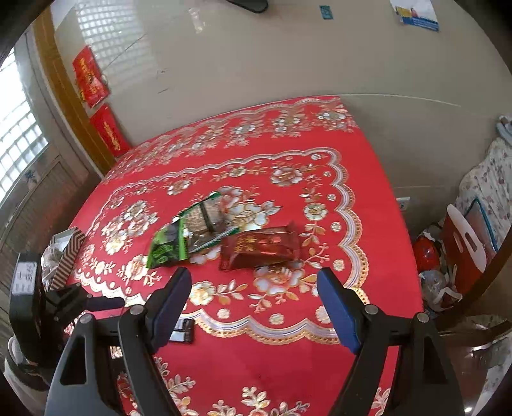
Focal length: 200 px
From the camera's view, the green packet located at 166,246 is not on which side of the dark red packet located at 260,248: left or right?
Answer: right
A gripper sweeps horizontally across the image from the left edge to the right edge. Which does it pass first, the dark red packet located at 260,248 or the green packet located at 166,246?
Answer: the green packet
